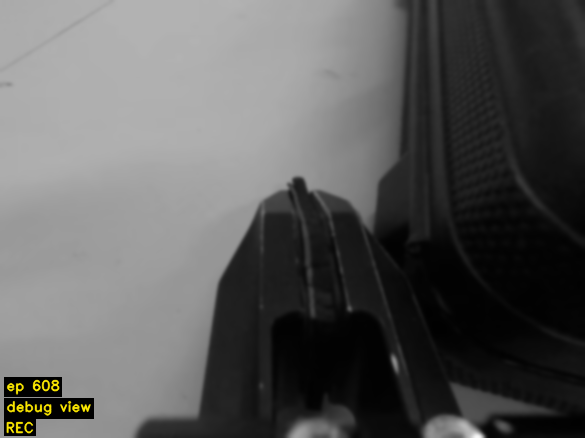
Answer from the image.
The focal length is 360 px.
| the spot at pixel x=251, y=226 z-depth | 7.1cm |
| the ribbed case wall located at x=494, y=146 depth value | 6.3cm |
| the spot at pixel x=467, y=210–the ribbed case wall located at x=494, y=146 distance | 1.2cm |
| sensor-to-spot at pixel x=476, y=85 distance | 7.5cm |
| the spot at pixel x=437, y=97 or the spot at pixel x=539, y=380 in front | the spot at pixel x=539, y=380 |
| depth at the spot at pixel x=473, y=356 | 6.9cm |
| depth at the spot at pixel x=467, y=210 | 6.4cm |
